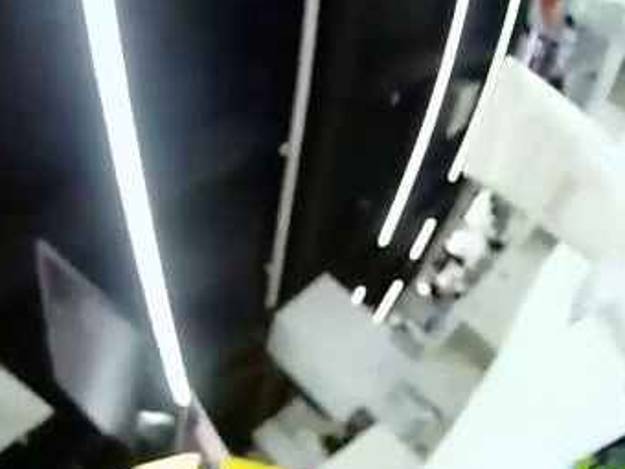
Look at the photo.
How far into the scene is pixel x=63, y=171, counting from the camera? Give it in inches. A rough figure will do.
74
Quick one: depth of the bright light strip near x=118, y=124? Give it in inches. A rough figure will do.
69
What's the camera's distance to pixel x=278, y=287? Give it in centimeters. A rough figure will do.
457
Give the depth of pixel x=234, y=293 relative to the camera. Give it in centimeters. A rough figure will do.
399
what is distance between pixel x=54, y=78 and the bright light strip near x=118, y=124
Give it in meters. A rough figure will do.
0.45
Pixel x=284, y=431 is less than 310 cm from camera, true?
No.
